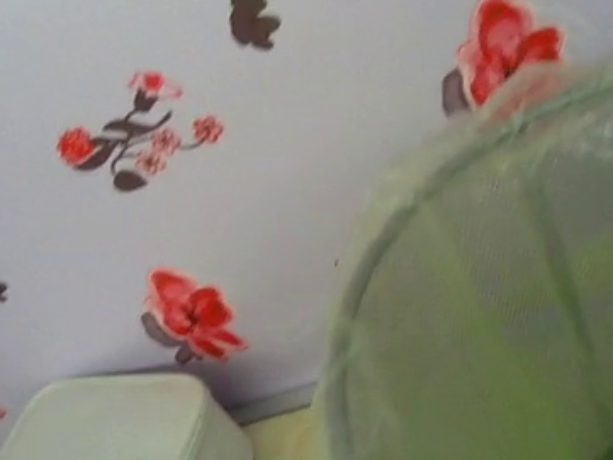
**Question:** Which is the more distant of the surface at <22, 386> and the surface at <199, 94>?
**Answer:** The surface at <22, 386>, by depth.

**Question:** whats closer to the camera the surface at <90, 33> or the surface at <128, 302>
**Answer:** Closer: the surface at <90, 33>

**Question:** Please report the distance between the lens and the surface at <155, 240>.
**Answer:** Around 54.4 cm.

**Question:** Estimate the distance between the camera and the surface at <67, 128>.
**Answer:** Around 48.5 cm.

